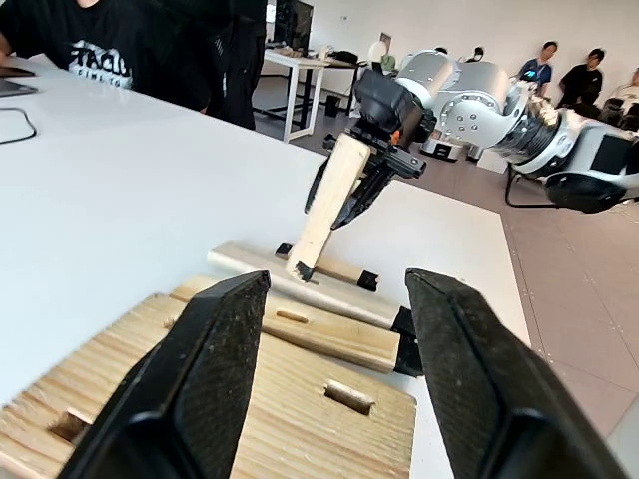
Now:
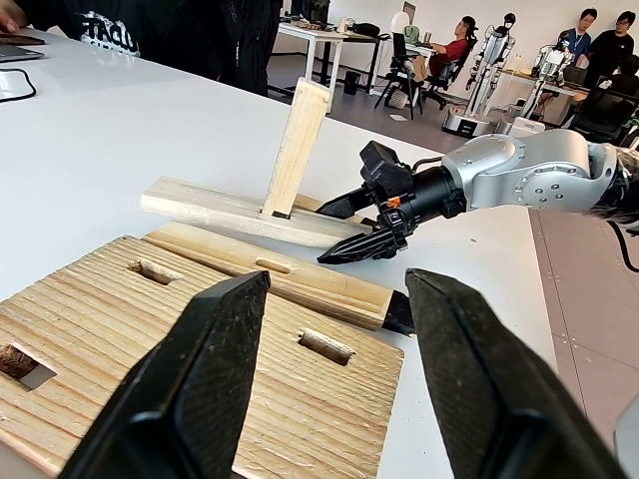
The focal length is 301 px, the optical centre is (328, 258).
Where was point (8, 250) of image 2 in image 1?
[36, 309]
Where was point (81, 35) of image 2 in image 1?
[69, 64]
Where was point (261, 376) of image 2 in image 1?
[296, 430]
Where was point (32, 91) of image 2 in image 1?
[32, 132]
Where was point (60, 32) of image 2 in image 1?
[47, 60]
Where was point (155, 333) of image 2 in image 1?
hidden
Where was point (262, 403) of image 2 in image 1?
[300, 456]
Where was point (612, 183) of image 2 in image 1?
moved
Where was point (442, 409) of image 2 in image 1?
on the gripper
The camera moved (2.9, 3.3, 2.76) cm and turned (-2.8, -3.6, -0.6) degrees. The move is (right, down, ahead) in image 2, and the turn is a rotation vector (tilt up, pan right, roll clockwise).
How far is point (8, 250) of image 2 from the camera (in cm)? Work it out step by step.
Match in image 1: (36, 309)
Lens distortion: small
Without the rotation = (36, 309) rotated by (2.8, 3.6, 0.6) degrees = (72, 289)
Shift in x = 72 − 8 = 64 px
Pixels from centre = 72 − 328 = -256 px
Depth = (focal length × move right − pixels from centre × move ahead) ÷ shift = (301 × 2.9 − (-256) × 2.76) ÷ 64 = (872.9 − (-706.56)) ÷ 64 = 1579.46 ÷ 64 = 24.7 cm
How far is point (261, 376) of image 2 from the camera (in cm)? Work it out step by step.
Match in image 1: (296, 430)
Lens distortion: small
Without the rotation = (296, 430) rotated by (2.8, 3.6, 0.6) degrees = (314, 410)
Shift in x = 314 − 261 = 53 px
Pixels from centre = 314 − 328 = -14 px
Depth = (focal length × move right − pixels from centre × move ahead) ÷ shift = (301 × 2.9 − (-14) × 2.76) ÷ 53 = (872.9 − (-38.64)) ÷ 53 = 911.54 ÷ 53 = 17.2 cm
